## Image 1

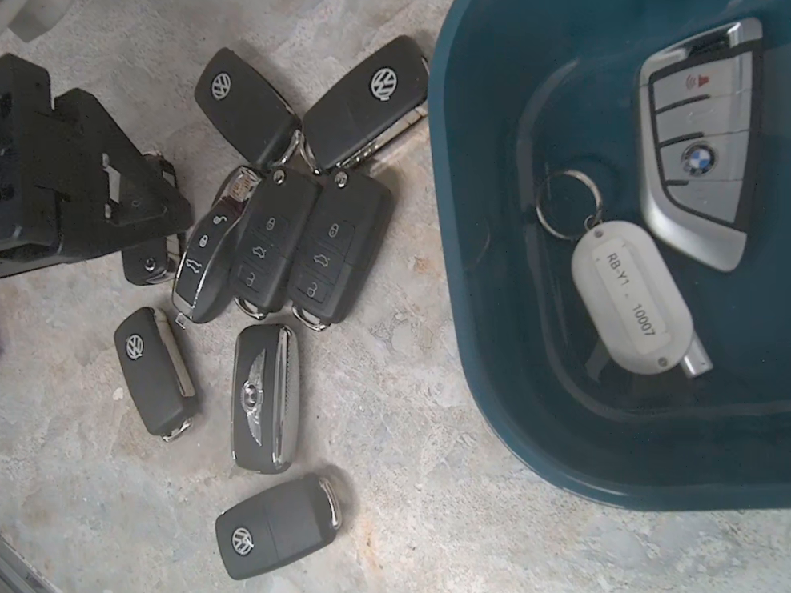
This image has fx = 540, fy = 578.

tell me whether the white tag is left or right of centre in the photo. Right
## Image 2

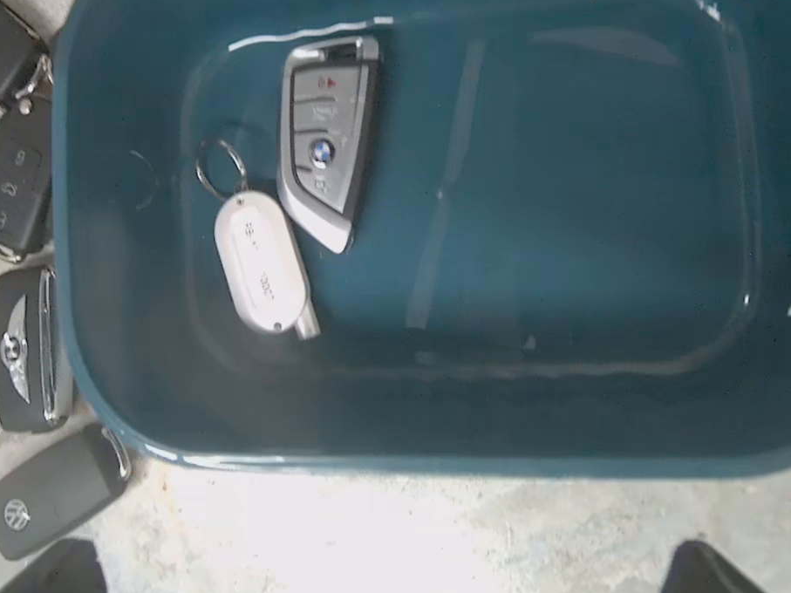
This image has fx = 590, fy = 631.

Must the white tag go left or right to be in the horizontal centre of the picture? Right
